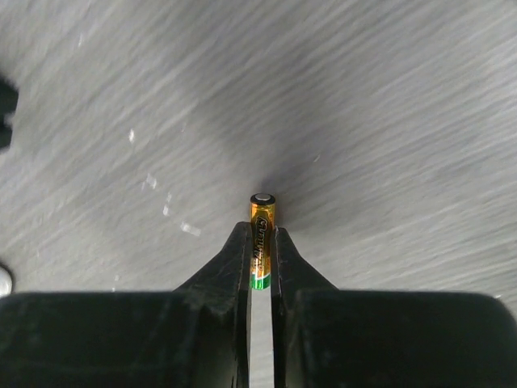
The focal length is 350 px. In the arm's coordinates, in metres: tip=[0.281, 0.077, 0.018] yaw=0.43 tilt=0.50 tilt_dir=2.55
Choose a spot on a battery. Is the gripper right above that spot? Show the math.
Battery: at (262, 200)
Going straight down, the gripper lands at: (268, 225)
Offset right in the picture ≈ 0.000 m
Offset up in the picture ≈ 0.017 m
Picture right, in the arm's axes = (cos(yaw), sin(yaw)) = (cos(0.43), sin(0.43)) = (0.909, 0.417)
Picture up, in the arm's axes = (-sin(yaw), cos(yaw)) = (-0.417, 0.909)
Move = offset right × picture right + offset up × picture up = 0.000 × (0.909, 0.417) + 0.017 × (-0.417, 0.909) = (-0.007, 0.015) m
Target = tip + move = (0.281, 0.077) + (-0.007, 0.015) = (0.274, 0.092) m
Distance to move = √((-0.007)² + 0.015²) = 0.017 m
Lined up (within 0.02 m)? 0.017 < 0.02, so yes
